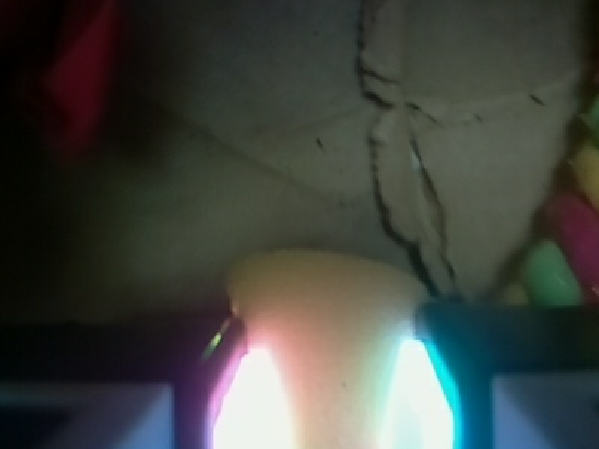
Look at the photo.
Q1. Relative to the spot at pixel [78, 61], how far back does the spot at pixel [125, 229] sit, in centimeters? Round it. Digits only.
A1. 3

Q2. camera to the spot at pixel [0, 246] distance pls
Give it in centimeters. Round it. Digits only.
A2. 9

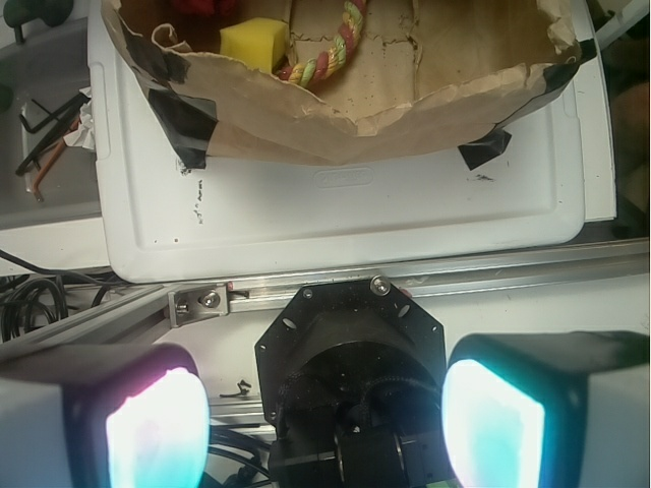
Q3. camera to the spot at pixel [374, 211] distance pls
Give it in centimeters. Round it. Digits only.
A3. 29

